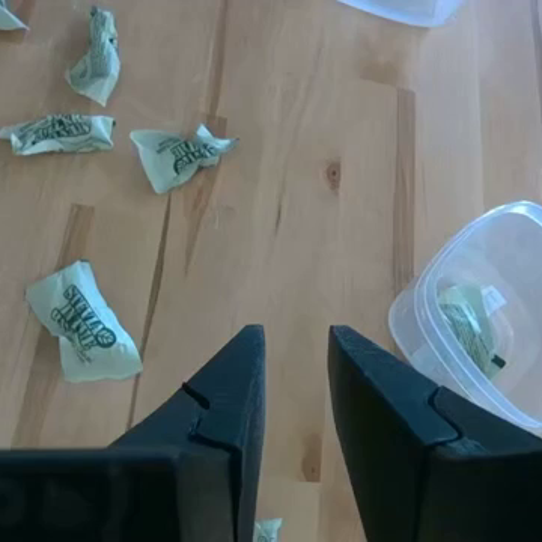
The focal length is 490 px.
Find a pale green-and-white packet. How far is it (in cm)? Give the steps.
Position in the image: (98, 348)
Endpoints: (56, 274), (108, 379)
Size in pixels = √((108 − 56)² + (379 − 274)²) = 117 px
Actual size ≈ 5.1 cm
Depth = focal length × actual size / size in pixels = 490 × 5.1 / 117 = 21.4 cm
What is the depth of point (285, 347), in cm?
22.8
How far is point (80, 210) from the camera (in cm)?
22.7
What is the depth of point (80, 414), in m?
0.202
